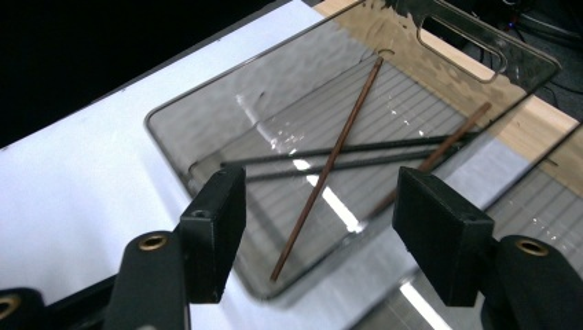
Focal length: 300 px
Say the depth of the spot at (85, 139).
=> approximately 305 mm
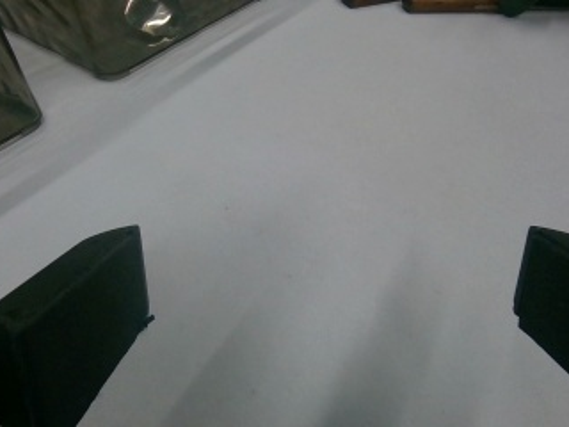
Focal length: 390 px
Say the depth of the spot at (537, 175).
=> approximately 191 mm
